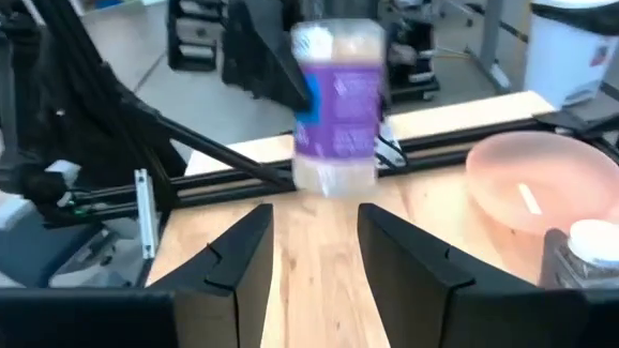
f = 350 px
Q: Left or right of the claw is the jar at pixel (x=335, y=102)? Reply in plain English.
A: Right, as far as I can tell.
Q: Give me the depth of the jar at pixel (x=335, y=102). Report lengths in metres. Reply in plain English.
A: Somewhere near 0.173 m.
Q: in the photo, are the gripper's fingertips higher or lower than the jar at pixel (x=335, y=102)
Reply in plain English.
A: In the photo, the gripper's fingertips appear lower than the jar at pixel (x=335, y=102).
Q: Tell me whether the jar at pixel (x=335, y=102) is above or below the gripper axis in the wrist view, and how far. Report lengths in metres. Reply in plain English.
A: Go 0.021 m up.
